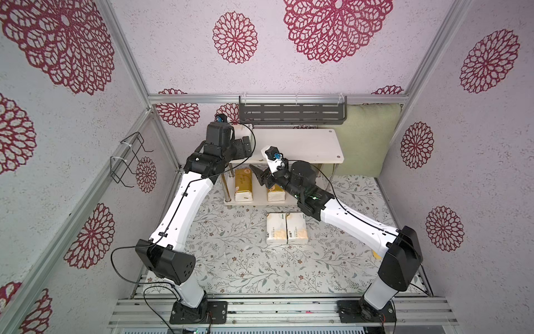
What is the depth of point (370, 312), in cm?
64.9
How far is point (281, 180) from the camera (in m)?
0.638
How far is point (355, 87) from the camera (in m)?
0.946
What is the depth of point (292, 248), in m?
0.915
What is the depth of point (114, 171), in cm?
71.8
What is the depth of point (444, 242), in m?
0.793
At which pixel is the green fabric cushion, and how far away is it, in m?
(363, 139), 1.001 m
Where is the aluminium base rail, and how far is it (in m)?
(148, 313), 0.755 m
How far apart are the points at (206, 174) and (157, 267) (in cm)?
24.2
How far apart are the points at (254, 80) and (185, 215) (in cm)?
70.9
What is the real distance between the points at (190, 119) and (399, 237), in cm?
100.8
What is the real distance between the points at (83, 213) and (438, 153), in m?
1.247
